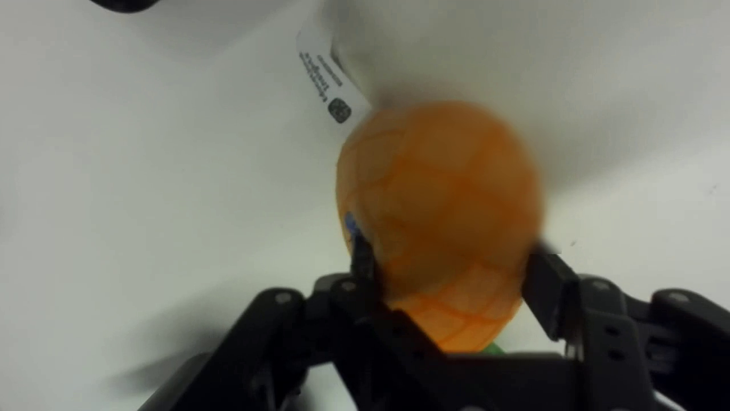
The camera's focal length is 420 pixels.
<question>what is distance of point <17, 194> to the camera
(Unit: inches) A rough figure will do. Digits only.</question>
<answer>12</answer>
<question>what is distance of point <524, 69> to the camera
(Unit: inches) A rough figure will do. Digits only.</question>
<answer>7</answer>
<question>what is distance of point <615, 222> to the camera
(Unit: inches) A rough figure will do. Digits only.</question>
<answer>7</answer>
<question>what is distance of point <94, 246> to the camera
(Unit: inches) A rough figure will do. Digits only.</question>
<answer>12</answer>
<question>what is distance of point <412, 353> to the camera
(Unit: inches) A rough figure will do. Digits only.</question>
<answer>4</answer>
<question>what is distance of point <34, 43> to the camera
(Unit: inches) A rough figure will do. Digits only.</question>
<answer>10</answer>
